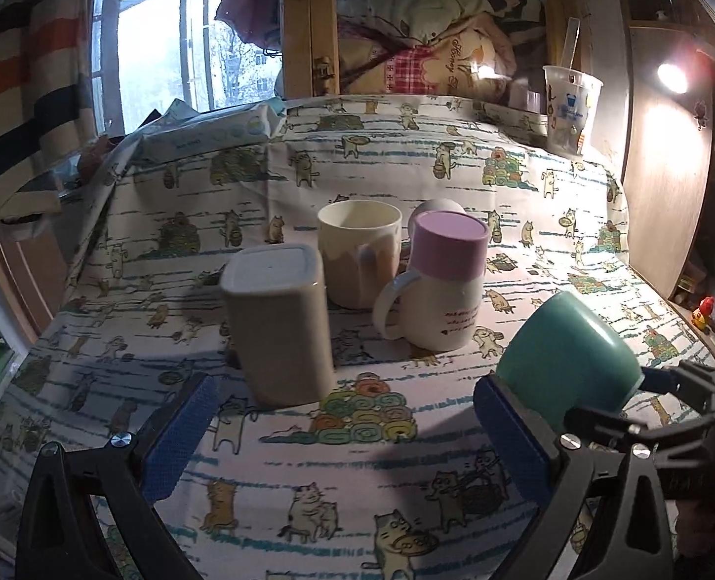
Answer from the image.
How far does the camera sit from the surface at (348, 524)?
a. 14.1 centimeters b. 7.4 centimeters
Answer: a
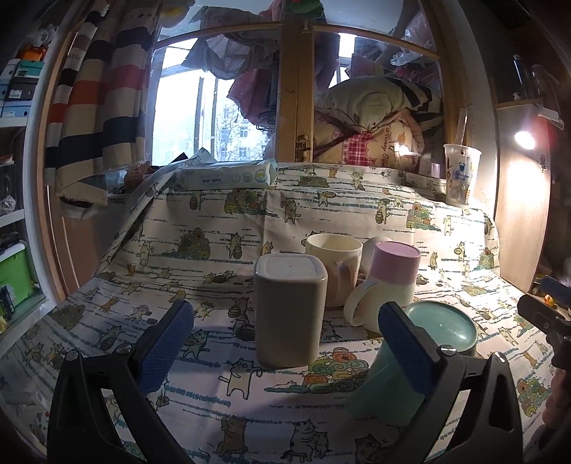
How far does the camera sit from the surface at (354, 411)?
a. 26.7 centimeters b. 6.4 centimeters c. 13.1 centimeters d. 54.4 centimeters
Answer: c
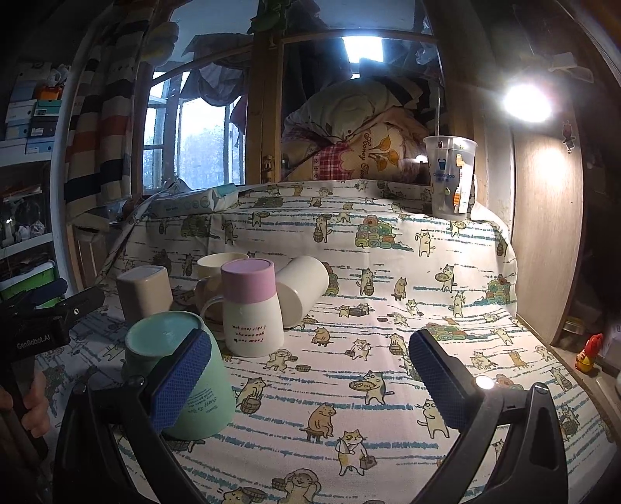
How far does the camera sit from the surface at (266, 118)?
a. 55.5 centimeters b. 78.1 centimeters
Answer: a
